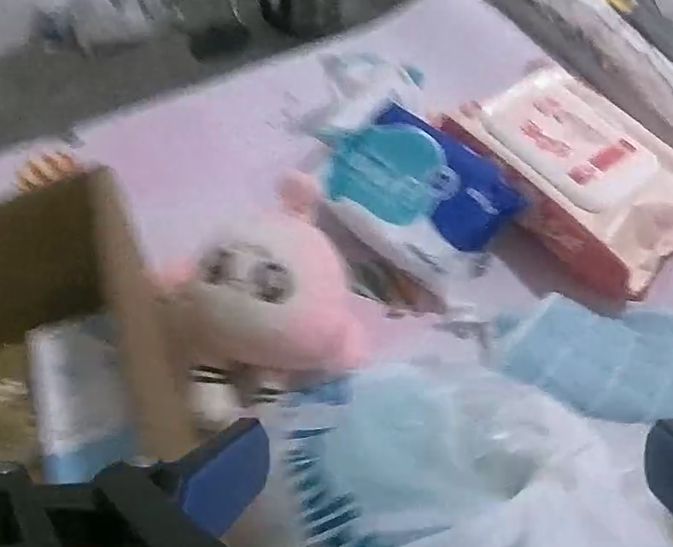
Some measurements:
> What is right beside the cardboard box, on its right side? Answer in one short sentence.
A pink and white plush toy is right beside the cardboard box.
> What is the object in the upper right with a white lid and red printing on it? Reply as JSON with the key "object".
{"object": "pack of wipes"}
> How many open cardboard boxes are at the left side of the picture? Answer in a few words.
One cardboard box
> Find the real distance, not the image one, between the pink plush toy @ (281, 302) and the crumpled white-and-blue plastic bag @ (476, 465).
About 13.9 cm.
> I'd like the distance from the camera to the pink plush toy @ (281, 302).
About 33.0 cm.
